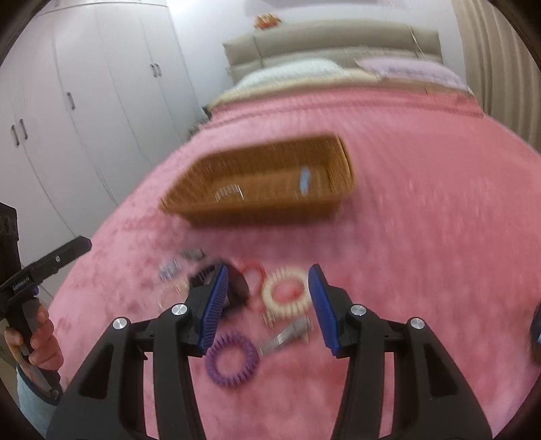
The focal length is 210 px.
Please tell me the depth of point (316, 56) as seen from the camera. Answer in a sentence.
It's about 47.5 inches away.
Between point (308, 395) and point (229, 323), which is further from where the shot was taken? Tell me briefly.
Probably point (229, 323).
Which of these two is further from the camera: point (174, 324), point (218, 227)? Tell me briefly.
Looks like point (218, 227).
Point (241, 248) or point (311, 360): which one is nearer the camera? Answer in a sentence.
It's point (311, 360).
